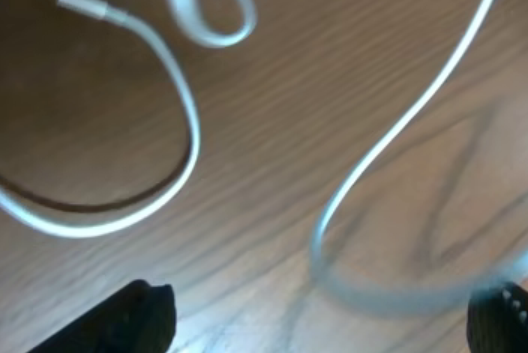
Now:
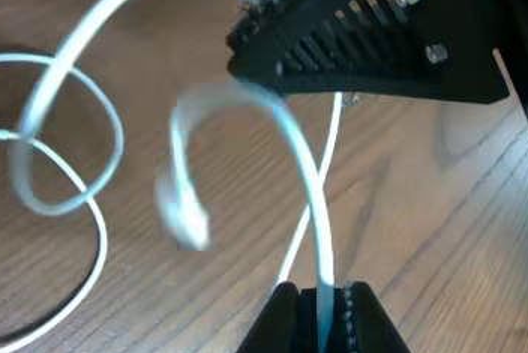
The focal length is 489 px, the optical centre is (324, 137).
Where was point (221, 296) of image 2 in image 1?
[314, 211]
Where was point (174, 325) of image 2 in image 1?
[266, 230]
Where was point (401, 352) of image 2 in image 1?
on the gripper
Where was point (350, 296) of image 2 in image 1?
on the gripper
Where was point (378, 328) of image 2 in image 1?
on the gripper
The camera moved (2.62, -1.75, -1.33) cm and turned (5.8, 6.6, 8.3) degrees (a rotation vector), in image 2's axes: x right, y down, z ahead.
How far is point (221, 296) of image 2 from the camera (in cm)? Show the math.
Match in image 1: (314, 211)
Lens distortion: small
Without the rotation = (314, 211) rotated by (-5.8, -6.6, -8.3) degrees = (271, 268)
Shift in x = 271 − 221 = 50 px
Pixels from centre = 271 − 324 = -53 px
Depth = (focal length × move right − pixels from centre × move ahead) ÷ shift = (489 × 2.62 − (-53) × (-1.33)) ÷ 50 = (1281.18 − 70.49) ÷ 50 = 1210.69 ÷ 50 = 24.2 cm
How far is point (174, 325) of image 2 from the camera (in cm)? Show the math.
Match in image 1: (266, 230)
Lens distortion: small
Without the rotation = (266, 230) rotated by (-5.8, -6.6, -8.3) degrees = (224, 297)
Shift in x = 224 − 174 = 50 px
Pixels from centre = 224 − 324 = -100 px
Depth = (focal length × move right − pixels from centre × move ahead) ÷ shift = (489 × 2.62 − (-100) × (-1.33)) ÷ 50 = (1281.18 − 133) ÷ 50 = 1148.18 ÷ 50 = 23.0 cm
